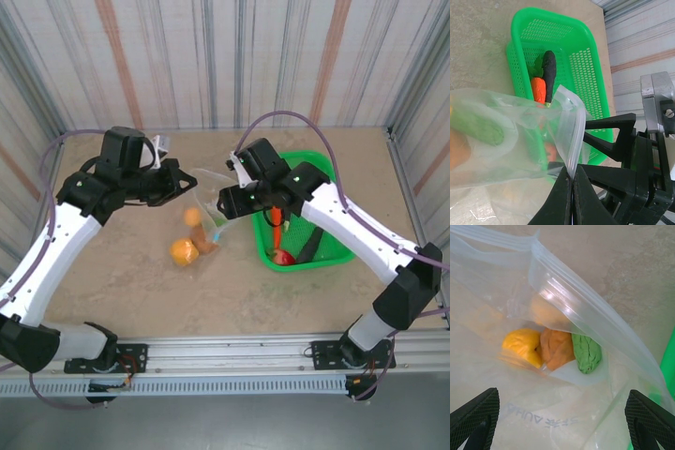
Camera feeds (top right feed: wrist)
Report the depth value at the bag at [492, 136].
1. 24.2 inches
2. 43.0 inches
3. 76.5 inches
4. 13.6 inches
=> 4
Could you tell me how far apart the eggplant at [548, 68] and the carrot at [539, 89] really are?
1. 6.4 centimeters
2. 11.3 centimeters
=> 1
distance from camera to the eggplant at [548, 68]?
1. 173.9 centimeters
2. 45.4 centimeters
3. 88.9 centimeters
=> 2
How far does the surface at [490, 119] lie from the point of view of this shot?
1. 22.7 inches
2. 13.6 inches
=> 2
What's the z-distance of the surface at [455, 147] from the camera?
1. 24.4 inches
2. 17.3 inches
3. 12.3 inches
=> 3
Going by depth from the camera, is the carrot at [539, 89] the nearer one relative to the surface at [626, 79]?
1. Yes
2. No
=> 1
